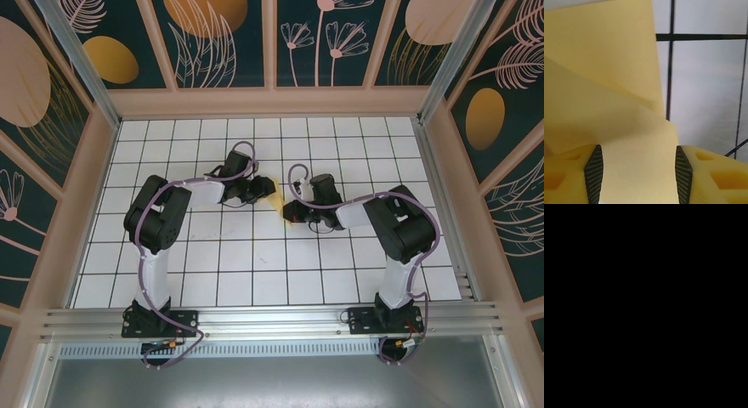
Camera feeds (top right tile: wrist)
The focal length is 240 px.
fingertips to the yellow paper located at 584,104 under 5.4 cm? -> Yep
